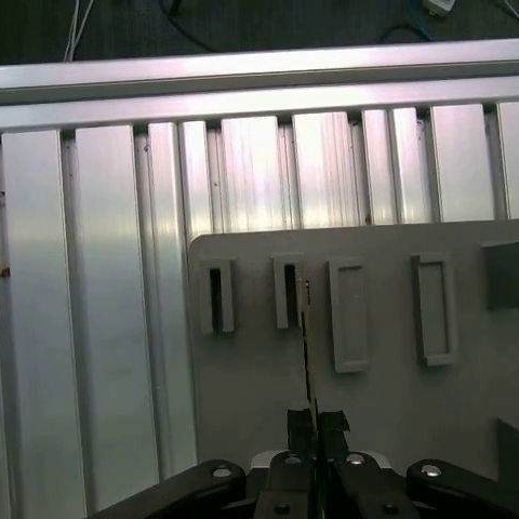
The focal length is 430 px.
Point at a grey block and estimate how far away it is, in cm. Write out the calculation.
Location: (433, 269)
Edges: (431, 253), (440, 365)
Size in the image = sqrt((440 - 431)^2 + (365 - 253)^2) = 112 px
Physical size: about 5.8 cm
Depth = focal length * physical size / size in the image = 430 * 5.8 / 112 = 22.3 cm
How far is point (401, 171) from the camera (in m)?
0.241
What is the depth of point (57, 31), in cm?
106.8
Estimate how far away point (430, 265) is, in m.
0.224
